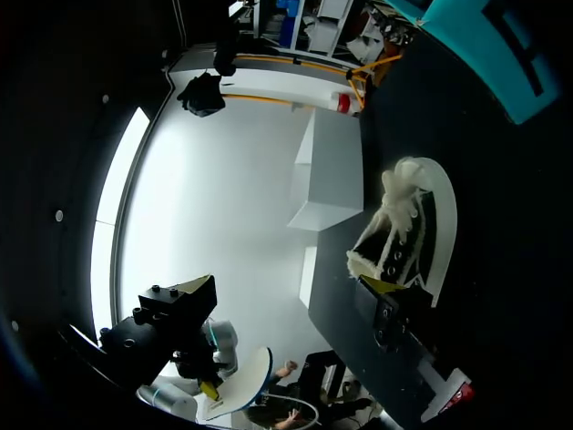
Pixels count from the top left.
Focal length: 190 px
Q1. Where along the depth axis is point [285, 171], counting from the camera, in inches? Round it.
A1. Around 68 inches.

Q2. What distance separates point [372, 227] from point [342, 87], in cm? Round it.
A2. About 219 centimetres.

